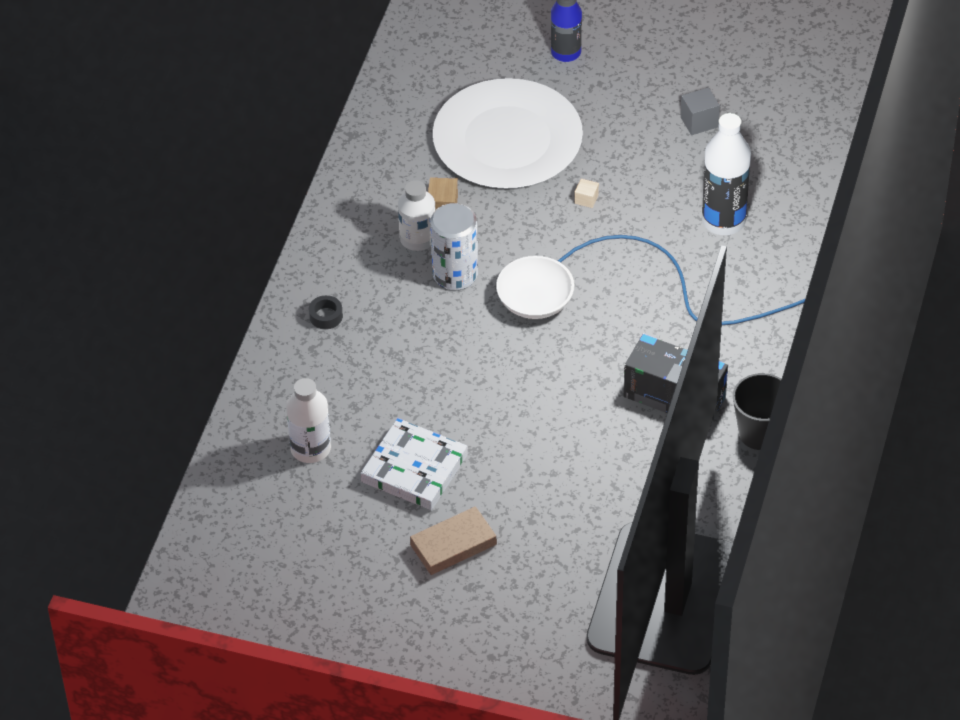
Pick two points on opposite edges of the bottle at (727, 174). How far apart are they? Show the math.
True size ≈ 6.3 cm
Opposite edges: (704, 173), (748, 175)
Apparent size = √((748 − 704)² + (175 − 173)²) = 44 px
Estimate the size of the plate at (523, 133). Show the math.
True size ≈ 22.4 cm
Opposite edges: (433, 133), (582, 133)
Apparent size = 582 − 433 = 149 px
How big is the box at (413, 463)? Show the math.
True size ≈ 11.4 cm
Opposite edges: (377, 448), (451, 479)
Apparent size = √((451 − 377)² + (479 − 448)²) = 80 px
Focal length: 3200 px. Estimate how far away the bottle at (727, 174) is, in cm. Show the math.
Distance = focal length × true size ÷ apparent size = 3200 × 6.3 ÷ 44 = 458.2 cm
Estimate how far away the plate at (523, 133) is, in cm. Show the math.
Distance = focal length × true size ÷ apparent size = 3200 × 22.4 ÷ 149 = 481.1 cm
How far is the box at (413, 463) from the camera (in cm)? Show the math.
Distance = focal length × true size ÷ apparent size = 3200 × 11.4 ÷ 80 = 456.0 cm
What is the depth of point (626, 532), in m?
4.348
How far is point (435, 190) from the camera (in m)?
4.711
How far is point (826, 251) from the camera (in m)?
3.906
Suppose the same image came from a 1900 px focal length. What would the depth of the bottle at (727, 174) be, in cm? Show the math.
Distance = focal length × true size ÷ apparent size = 1900 × 6.3 ÷ 44 = 272.0 cm
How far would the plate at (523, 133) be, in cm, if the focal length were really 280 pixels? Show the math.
Distance = focal length × true size ÷ apparent size = 280 × 22.4 ÷ 149 = 42.1 cm
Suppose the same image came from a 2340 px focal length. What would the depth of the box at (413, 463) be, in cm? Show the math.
Distance = focal length × true size ÷ apparent size = 2340 × 11.4 ÷ 80 = 333.4 cm
